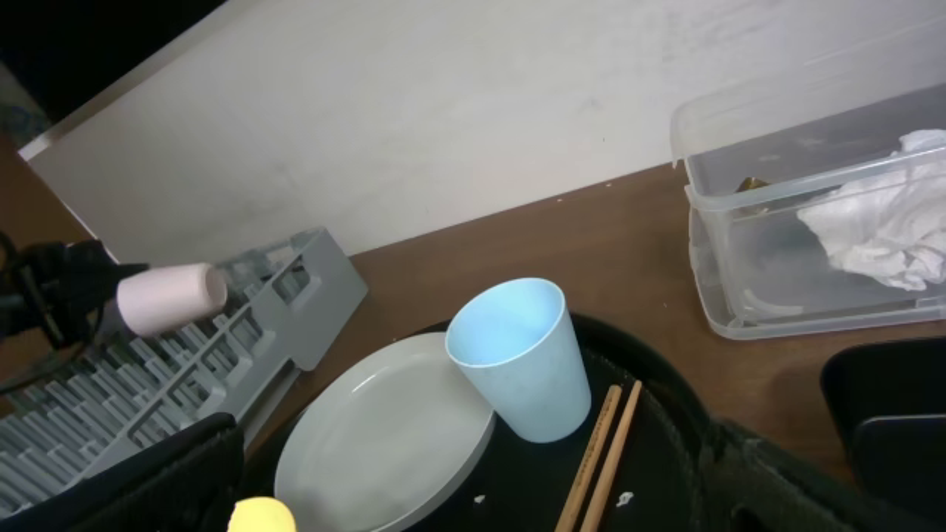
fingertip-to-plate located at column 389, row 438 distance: 30.2 cm.
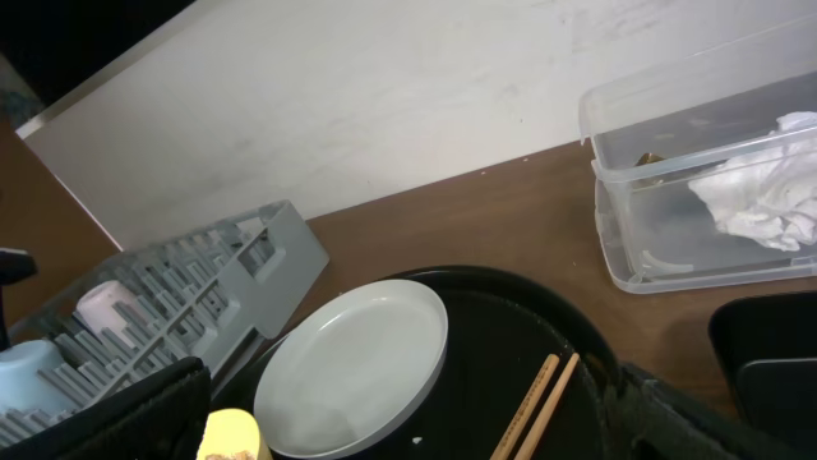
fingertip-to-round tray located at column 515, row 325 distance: 25.7 cm.
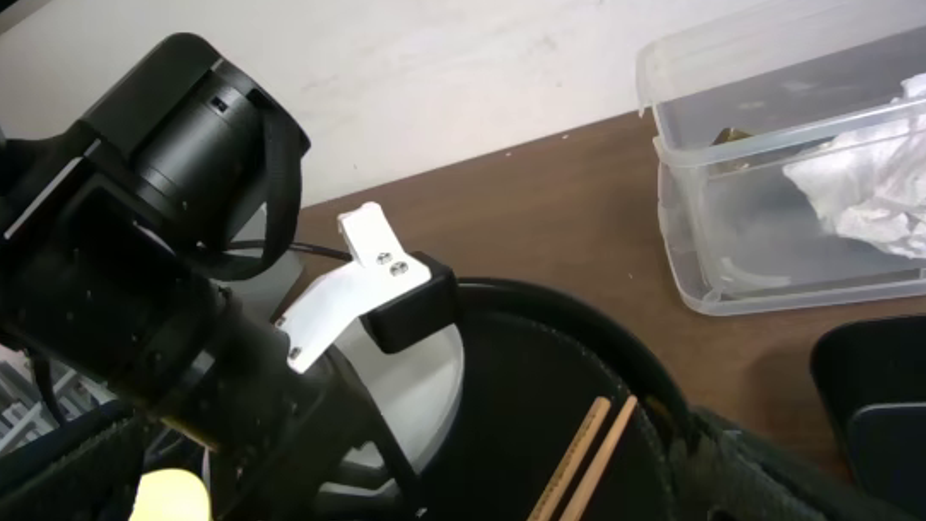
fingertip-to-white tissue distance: 28.5 cm.
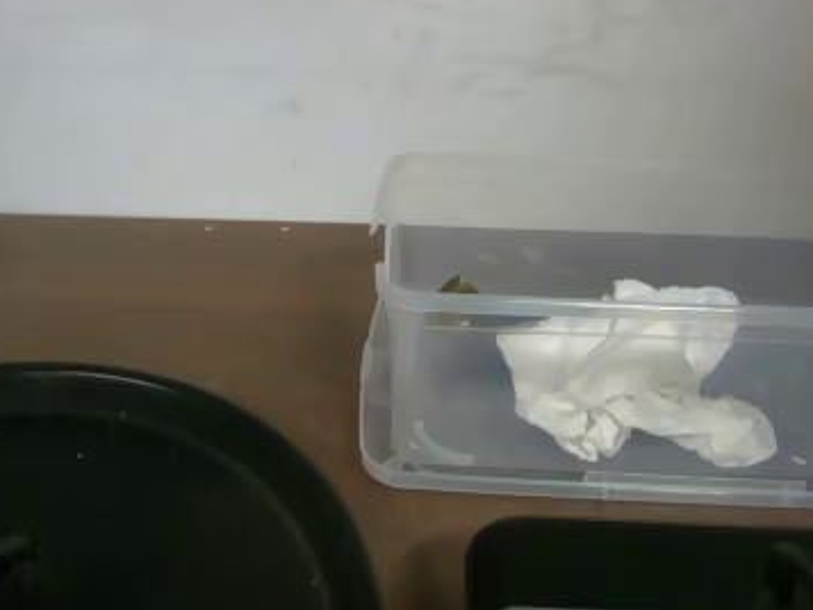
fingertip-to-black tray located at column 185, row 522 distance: 25.3 cm.
